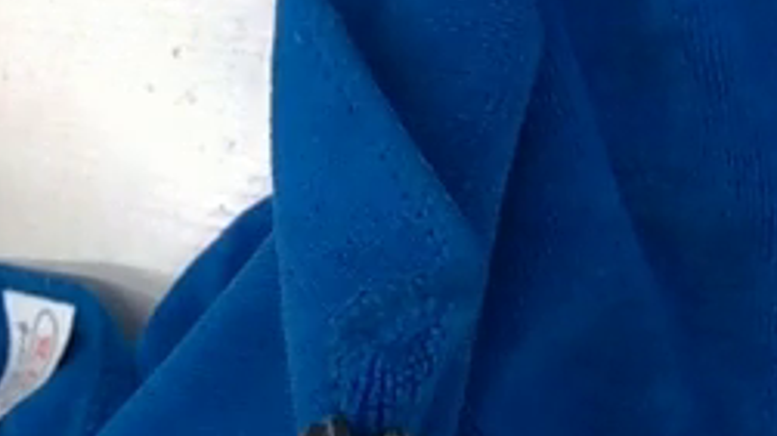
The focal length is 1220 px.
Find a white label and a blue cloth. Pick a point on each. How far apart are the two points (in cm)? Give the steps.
White label: pixel (41, 323), depth ≈ 27.8 cm
Blue cloth: pixel (701, 60), depth ≈ 21.4 cm
Gap across the image ≈ 14.1 cm
Depth gap = 27.8 - 21.4 = 6.4 cm
Total distance = √(gap across the image² + depth gap²) = √(14.1² + 6.4²) = 15.5 cm
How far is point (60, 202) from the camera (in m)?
0.278
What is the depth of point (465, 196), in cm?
18.8
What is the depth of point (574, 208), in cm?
21.8
